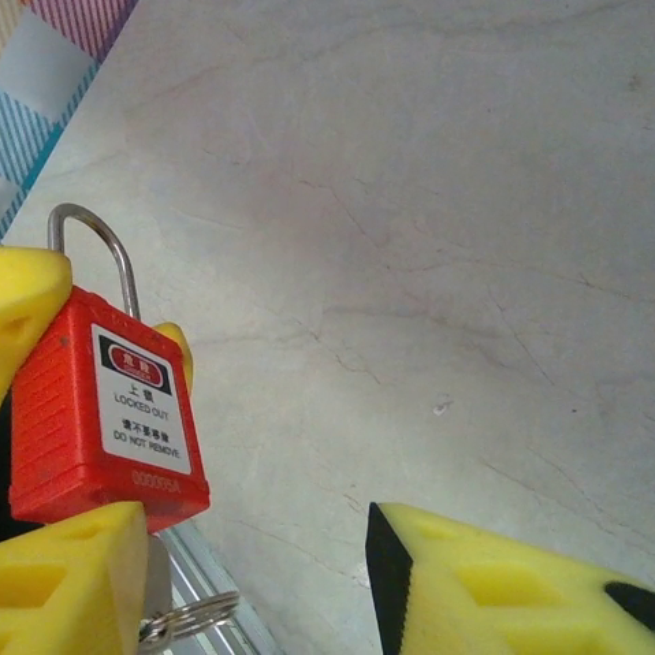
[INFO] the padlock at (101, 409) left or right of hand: left
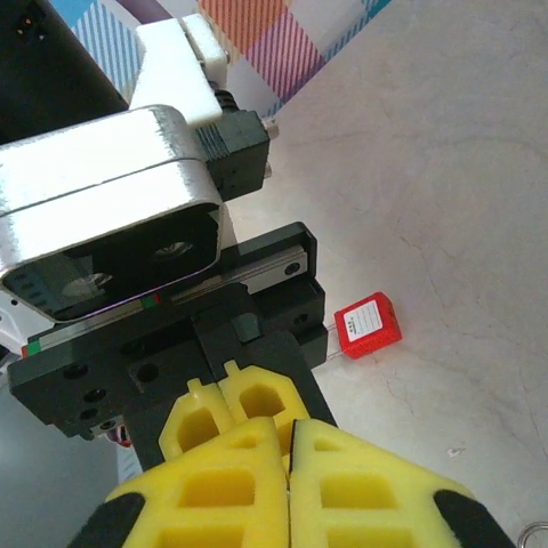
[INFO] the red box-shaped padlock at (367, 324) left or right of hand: right
